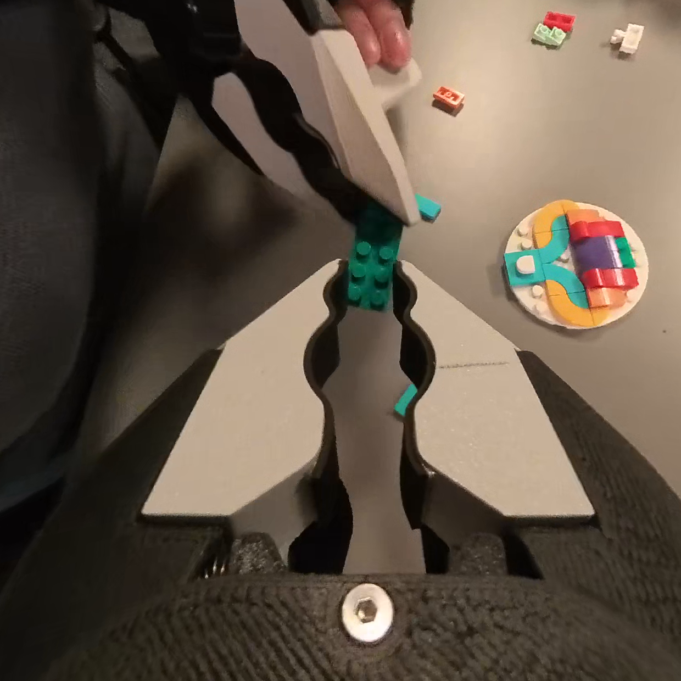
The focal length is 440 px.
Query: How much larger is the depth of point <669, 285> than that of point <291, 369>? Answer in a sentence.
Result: I'd say 10 cm.
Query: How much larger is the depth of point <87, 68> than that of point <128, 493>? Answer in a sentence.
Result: I'd say 14 cm.
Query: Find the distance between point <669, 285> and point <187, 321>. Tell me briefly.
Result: Close to 23 cm.
